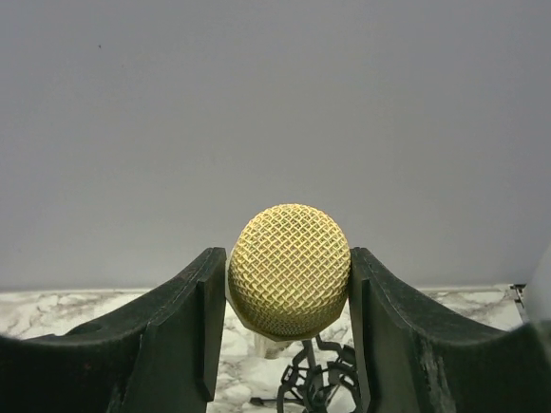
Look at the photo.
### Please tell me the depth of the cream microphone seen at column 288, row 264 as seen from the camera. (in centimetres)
12.6 cm

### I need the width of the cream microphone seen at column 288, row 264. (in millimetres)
47 mm

